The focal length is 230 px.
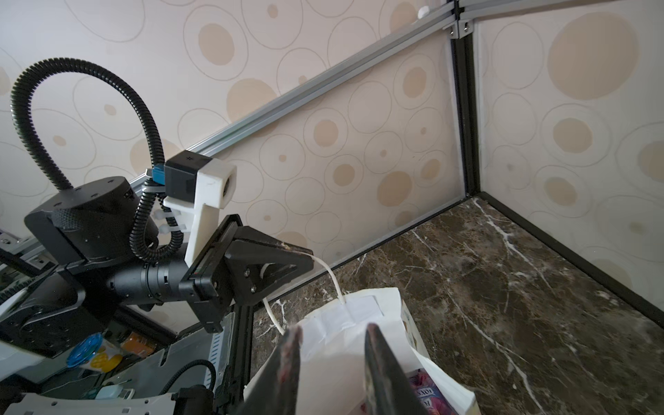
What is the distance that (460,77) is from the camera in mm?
510

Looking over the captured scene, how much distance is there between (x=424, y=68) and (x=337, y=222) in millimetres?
407

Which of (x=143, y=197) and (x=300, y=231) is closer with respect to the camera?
(x=143, y=197)

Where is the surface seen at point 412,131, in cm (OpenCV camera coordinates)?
(19.9, -17.1, 57.6)

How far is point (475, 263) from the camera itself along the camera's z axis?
513 millimetres

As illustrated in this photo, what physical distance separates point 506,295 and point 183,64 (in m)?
0.718

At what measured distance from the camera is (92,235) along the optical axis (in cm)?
19.2

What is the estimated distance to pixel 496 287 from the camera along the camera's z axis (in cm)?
46.0

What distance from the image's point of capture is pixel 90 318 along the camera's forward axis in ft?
0.707

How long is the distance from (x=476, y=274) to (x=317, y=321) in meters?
0.389

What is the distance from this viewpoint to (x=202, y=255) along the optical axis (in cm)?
21.5

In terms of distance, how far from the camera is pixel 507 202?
591 mm

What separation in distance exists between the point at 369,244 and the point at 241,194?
1.315 feet

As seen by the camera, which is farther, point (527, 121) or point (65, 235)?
point (527, 121)

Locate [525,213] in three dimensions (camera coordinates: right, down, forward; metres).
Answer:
(0.459, 0.018, 0.549)

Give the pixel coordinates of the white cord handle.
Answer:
(332, 280)

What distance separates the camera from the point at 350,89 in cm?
49.6

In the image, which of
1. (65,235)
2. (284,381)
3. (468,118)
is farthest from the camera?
(468,118)
